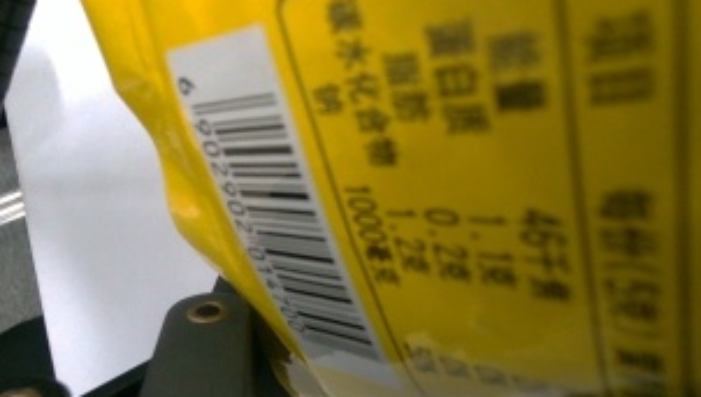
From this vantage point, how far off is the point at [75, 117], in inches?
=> The point at [75, 117] lies at roughly 9.9 inches from the camera.
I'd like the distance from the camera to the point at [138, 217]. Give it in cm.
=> The point at [138, 217] is at a depth of 20.7 centimetres.
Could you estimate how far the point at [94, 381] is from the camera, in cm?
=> In camera coordinates, the point at [94, 381] has a depth of 16.1 centimetres.
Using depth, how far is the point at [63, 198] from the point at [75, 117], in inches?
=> A string stretched from the point at [63, 198] to the point at [75, 117] would measure 2.2 inches.
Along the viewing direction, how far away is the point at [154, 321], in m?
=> In this image, the depth of the point at [154, 321] is roughly 0.176 metres.
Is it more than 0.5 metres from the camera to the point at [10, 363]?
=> No
